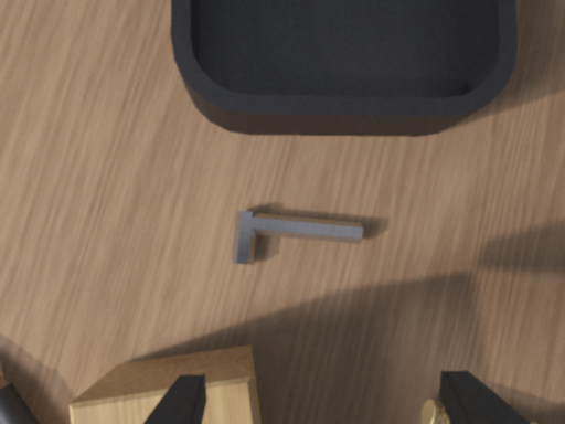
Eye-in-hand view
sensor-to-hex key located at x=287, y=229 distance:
7.4 in
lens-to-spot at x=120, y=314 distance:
7.4 in
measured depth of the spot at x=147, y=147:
7.7 in
